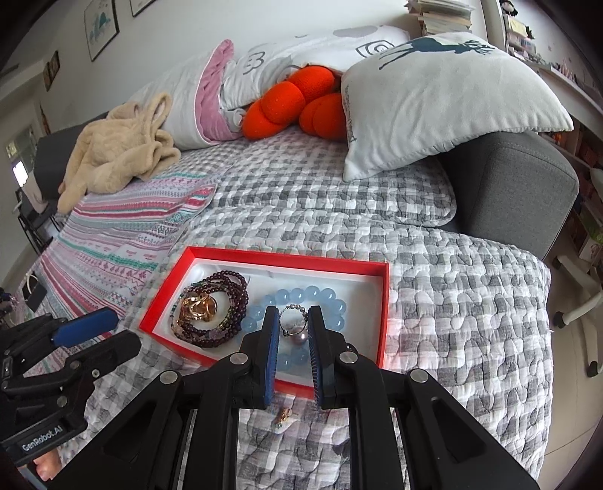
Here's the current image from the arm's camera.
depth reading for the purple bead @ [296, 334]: 14.4 cm
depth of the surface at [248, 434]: 13.4 cm
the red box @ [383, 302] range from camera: 14.5 cm
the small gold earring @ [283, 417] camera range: 14.1 cm
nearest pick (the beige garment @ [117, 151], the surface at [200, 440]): The surface at [200, 440]
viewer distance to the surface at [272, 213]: 32.4 cm
